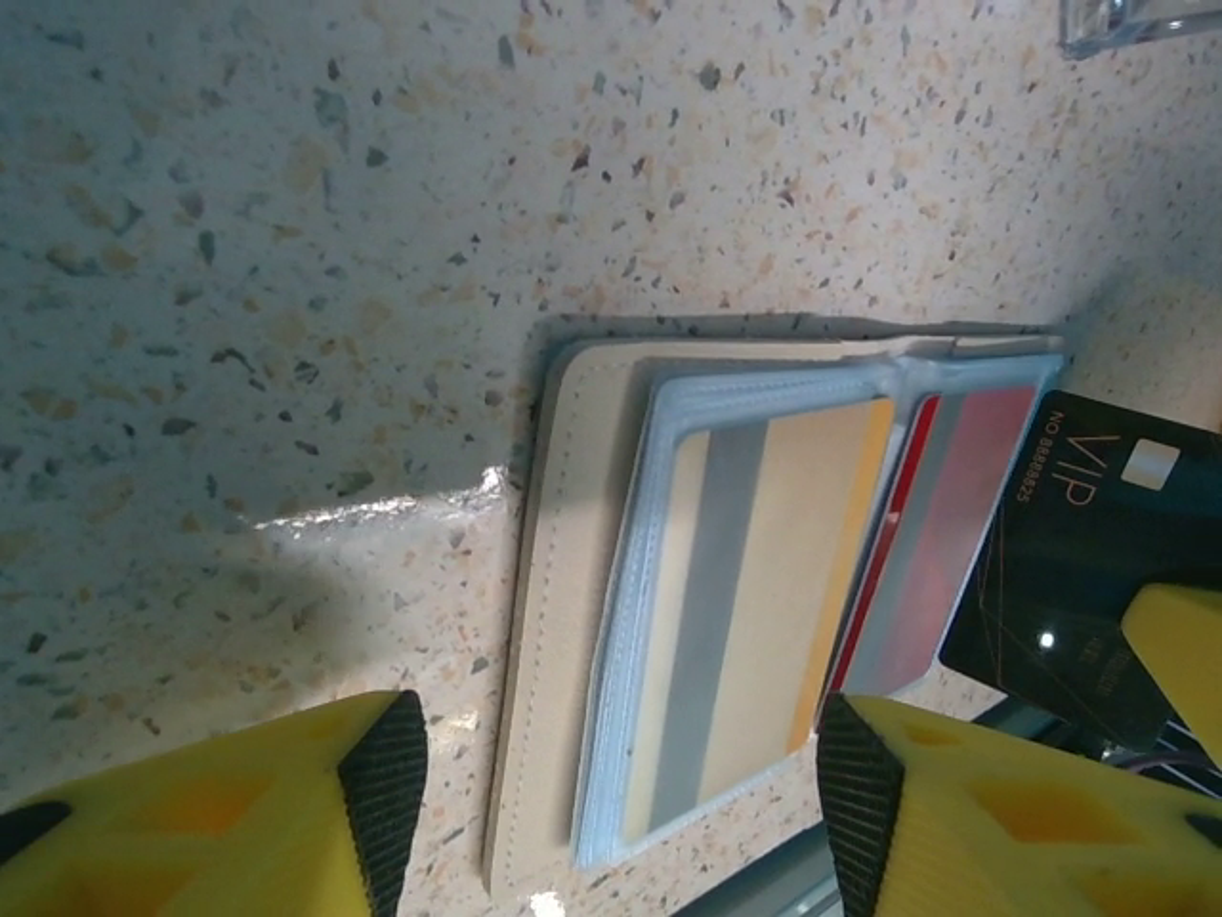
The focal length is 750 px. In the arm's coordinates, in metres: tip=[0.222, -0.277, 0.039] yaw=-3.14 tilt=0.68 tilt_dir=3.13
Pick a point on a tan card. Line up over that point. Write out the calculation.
Tan card: at (793, 554)
Where the gripper would land: (510, 620)
Offset right in the image ≈ 0.056 m
Offset up in the image ≈ -0.008 m, ignoring height (the point only appears above the landing spot because of the viewpoint)
Image right, in the arm's axes = (cos(yaw), sin(yaw)) = (cos(-3.14), sin(-3.14)) = (-1.000, -0.002)
Image up, in the arm's axes = (-sin(yaw), cos(yaw)) = (0.002, -1.000)
Move = offset right · image right + offset up · image up = 0.056 · (-1.000, -0.002) + (-0.008) · (0.002, -1.000) = (-0.056, 0.008) m
Target = tip + move = (0.222, -0.277) + (-0.056, 0.008) = (0.166, -0.269) m
Length of the move = √((-0.056)² + 0.008²) = 0.057 m
Lined up to begin with (within 0.02 m)? 0.057 ≥ 0.02, so no
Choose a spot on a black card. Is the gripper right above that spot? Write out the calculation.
Black card: at (1079, 545)
Where the gripper would land: (510, 620)
Offset right in the image ≈ 0.150 m
Offset up in the image ≈ -0.035 m, ignoring height (the point only appears above the landing spot because of the viewpoint)
Image right, in the arm's axes = (cos(yaw), sin(yaw)) = (cos(-3.14), sin(-3.14)) = (-1.000, -0.002)
Image up, in the arm's axes = (-sin(yaw), cos(yaw)) = (0.002, -1.000)
Move = offset right · image right + offset up · image up = 0.150 · (-1.000, -0.002) + (-0.035) · (0.002, -1.000) = (-0.150, 0.035) m
Target = tip + move = (0.222, -0.277) + (-0.150, 0.035) = (0.072, -0.242) m
Length of the move = √((-0.150)² + 0.035²) = 0.154 m
Lined up (within 0.02 m)? 0.154 ≥ 0.02, so no
